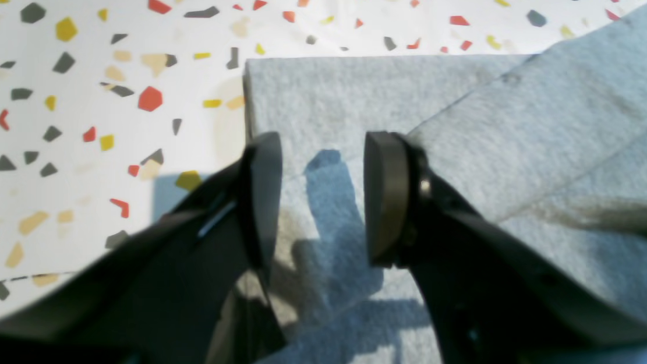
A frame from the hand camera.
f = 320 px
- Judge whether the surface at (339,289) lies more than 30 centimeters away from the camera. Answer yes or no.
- no
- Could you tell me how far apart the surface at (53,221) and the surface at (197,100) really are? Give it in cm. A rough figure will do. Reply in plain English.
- Taking depth into account, the surface at (53,221) and the surface at (197,100) are 8 centimeters apart.
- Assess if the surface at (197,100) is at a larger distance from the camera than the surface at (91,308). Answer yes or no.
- yes
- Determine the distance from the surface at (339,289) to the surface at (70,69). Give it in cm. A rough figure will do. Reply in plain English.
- The segment joining the surface at (339,289) and the surface at (70,69) has a length of 17 centimeters.
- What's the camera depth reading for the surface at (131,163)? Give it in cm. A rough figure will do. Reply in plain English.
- The camera sees the surface at (131,163) at a depth of 15 centimeters.
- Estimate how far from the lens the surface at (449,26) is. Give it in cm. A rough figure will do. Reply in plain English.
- The surface at (449,26) appears at a camera distance of 19 centimeters.
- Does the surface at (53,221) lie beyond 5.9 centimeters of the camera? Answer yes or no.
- yes
